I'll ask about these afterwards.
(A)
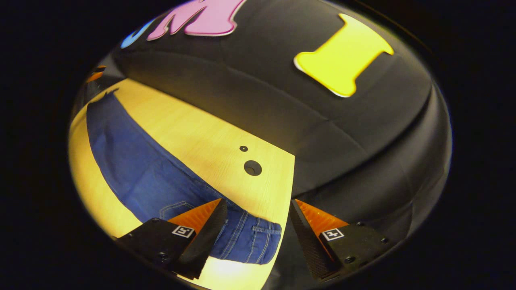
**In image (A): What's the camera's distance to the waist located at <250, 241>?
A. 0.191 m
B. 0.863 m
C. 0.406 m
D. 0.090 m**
A.

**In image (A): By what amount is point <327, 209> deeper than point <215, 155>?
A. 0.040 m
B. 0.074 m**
B.

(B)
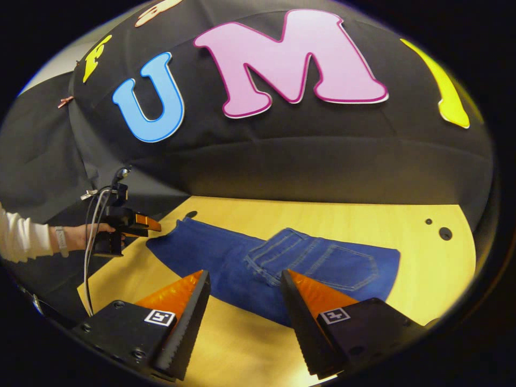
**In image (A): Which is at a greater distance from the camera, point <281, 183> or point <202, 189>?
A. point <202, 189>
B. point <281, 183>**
B.

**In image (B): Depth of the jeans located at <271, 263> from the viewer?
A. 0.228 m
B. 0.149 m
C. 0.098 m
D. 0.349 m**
D.

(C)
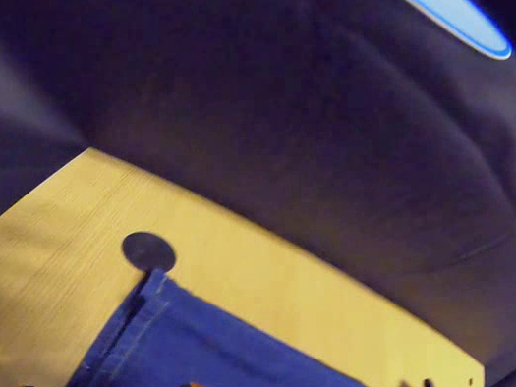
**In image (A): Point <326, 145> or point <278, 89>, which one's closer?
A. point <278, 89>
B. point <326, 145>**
A.

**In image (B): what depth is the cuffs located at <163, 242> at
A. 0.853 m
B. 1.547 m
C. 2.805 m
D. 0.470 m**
D.

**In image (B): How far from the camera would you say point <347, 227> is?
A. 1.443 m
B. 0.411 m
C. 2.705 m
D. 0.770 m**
B.

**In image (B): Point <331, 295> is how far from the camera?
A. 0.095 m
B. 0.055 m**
A.

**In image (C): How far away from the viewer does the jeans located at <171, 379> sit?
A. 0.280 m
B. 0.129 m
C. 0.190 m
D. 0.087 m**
C.

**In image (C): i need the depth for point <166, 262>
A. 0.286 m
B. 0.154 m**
A.

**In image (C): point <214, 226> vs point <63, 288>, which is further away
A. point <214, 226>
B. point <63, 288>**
A.

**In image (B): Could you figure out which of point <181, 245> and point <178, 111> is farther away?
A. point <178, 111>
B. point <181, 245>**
B.

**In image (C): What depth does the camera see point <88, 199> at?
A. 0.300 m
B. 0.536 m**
A.

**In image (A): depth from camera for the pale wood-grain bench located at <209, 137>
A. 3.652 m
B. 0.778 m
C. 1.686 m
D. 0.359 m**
D.

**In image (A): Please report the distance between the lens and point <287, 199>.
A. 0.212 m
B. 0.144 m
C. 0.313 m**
C.

